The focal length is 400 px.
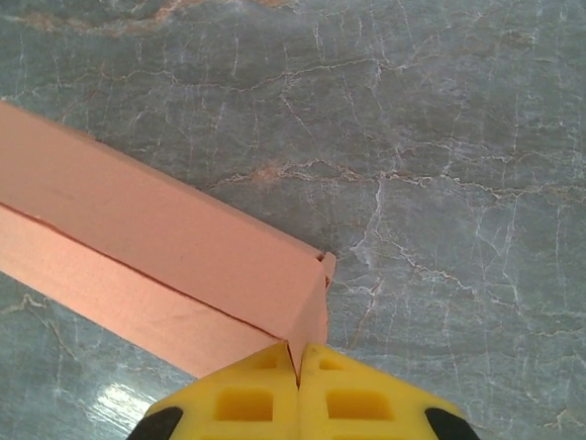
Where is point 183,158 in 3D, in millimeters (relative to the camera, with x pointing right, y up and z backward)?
(-61, 34, -221)

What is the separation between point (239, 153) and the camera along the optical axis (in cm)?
21.8

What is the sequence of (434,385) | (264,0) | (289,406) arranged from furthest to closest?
(264,0), (434,385), (289,406)

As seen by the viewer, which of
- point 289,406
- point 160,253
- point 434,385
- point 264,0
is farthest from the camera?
point 264,0

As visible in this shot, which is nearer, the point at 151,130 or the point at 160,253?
the point at 160,253

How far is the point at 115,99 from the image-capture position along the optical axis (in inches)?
8.94

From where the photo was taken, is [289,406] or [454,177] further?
[454,177]

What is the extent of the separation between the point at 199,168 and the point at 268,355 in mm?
155

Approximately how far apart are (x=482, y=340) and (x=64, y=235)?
19.2 centimetres

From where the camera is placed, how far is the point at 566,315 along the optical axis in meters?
0.196

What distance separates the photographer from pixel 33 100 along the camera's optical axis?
0.761 feet

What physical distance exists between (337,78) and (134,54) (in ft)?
0.388

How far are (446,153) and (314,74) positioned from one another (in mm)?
83

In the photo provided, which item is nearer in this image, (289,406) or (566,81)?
(289,406)

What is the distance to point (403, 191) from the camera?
0.681 ft

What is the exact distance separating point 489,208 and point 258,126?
0.131m

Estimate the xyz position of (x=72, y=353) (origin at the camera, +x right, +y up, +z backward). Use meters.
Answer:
(-0.122, -0.074, -0.220)

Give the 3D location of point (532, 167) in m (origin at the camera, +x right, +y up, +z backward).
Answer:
(0.125, 0.027, -0.202)

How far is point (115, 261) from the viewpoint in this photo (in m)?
0.095

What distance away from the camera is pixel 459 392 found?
19.9 centimetres

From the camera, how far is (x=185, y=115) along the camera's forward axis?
22.2 centimetres

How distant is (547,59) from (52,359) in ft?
1.034

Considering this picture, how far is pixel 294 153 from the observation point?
0.215m
